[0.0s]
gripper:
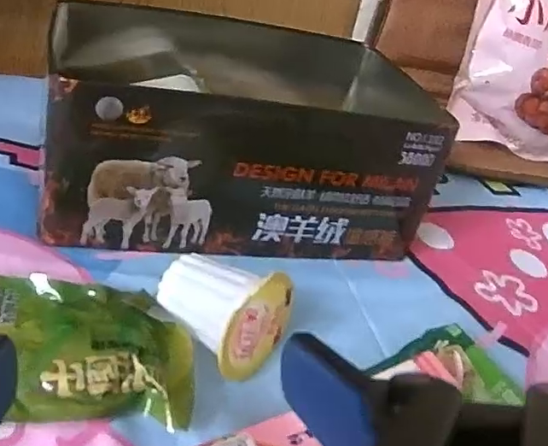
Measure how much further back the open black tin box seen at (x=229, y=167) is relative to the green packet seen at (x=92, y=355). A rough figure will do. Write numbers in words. six centimetres
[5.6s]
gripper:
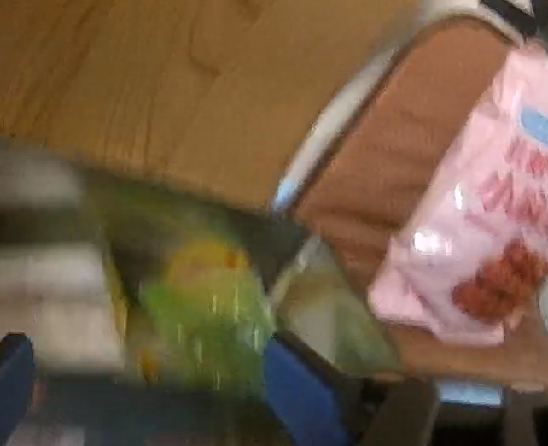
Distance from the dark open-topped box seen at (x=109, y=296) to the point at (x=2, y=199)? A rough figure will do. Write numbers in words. seven centimetres
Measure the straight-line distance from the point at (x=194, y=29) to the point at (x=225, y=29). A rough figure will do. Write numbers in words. two centimetres
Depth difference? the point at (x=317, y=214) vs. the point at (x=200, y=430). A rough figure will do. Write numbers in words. thirty centimetres
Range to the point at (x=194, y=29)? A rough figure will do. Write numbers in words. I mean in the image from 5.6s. thirty-seven centimetres
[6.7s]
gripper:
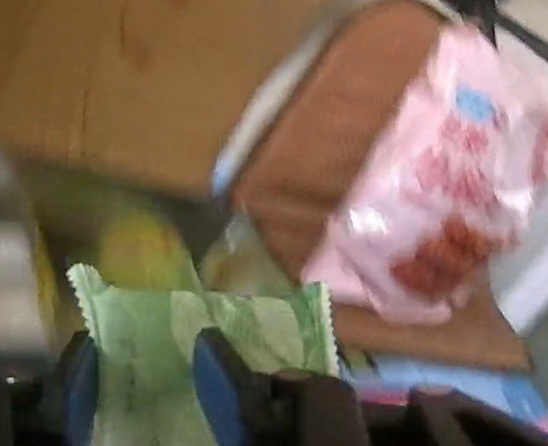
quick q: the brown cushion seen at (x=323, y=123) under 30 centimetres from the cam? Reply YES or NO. NO
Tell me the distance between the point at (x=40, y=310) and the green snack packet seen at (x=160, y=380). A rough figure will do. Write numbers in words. twelve centimetres
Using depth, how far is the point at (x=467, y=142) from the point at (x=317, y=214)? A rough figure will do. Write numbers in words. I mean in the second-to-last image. thirteen centimetres
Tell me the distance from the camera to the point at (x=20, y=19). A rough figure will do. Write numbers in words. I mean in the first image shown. forty-three centimetres
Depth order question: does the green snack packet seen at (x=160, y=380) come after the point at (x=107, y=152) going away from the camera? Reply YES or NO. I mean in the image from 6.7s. NO
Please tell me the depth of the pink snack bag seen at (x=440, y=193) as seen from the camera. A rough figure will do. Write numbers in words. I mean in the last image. forty-six centimetres
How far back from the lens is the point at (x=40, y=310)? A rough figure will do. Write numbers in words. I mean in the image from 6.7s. twenty-five centimetres
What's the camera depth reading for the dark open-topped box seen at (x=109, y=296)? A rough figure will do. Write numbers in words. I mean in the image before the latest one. twenty-six centimetres
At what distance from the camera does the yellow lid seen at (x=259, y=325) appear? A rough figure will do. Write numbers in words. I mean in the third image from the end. twenty-five centimetres
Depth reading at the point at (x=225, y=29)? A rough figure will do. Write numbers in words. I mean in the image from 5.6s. thirty-eight centimetres
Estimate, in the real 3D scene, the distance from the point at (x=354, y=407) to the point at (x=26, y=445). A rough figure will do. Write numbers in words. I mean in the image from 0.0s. fourteen centimetres
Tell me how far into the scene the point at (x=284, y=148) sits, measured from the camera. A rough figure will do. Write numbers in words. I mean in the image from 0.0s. twenty-nine centimetres
